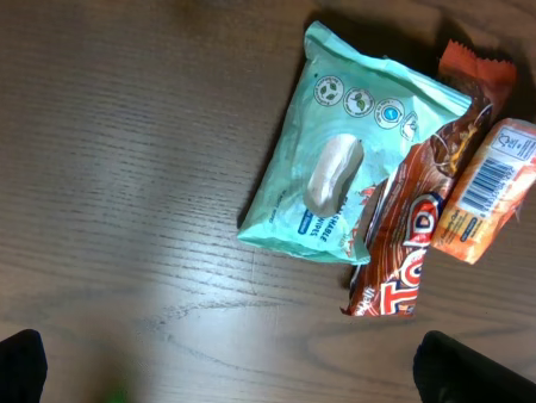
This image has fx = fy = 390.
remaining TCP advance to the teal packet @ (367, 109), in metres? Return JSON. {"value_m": 0.112}
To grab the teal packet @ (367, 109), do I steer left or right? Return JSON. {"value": "right"}
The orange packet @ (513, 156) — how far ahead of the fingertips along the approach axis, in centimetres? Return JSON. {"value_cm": 12.2}
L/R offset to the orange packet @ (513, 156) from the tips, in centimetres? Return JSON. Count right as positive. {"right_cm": 14.9}
